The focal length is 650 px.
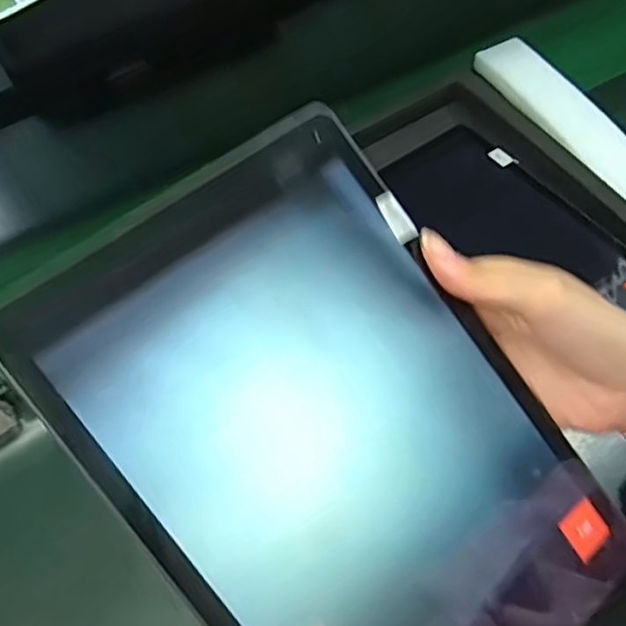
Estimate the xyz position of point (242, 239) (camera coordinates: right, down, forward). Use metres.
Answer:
(-0.028, -0.031, 0.274)

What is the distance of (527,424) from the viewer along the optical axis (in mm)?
293

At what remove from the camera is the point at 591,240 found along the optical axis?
0.50 m

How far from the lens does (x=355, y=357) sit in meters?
0.28

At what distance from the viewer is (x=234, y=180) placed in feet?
0.90

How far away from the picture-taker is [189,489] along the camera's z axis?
0.842 ft

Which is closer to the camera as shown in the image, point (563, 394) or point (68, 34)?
point (563, 394)

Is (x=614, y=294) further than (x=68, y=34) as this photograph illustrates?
No

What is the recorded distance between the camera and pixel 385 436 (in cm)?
27.9

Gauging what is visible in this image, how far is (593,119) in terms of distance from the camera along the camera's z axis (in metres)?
0.58

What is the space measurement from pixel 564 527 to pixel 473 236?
1.055ft

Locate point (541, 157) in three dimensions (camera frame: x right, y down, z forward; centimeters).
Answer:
(19.9, -13.5, 54.3)

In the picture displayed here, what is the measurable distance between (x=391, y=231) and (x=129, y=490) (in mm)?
151

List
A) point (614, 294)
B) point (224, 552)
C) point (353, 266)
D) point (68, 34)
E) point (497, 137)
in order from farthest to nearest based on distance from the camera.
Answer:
point (68, 34), point (497, 137), point (614, 294), point (353, 266), point (224, 552)

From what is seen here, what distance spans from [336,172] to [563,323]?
0.12 meters

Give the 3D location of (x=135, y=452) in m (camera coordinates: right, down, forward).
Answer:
(-0.065, 0.052, 0.252)

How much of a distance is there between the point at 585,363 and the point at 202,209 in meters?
0.17

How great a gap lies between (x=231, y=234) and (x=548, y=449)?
172 mm

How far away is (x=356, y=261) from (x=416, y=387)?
0.201ft

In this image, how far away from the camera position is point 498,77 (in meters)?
0.62

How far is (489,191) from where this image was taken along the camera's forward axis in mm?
559

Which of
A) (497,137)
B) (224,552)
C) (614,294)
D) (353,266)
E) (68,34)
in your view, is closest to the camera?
(224,552)

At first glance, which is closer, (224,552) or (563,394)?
(224,552)
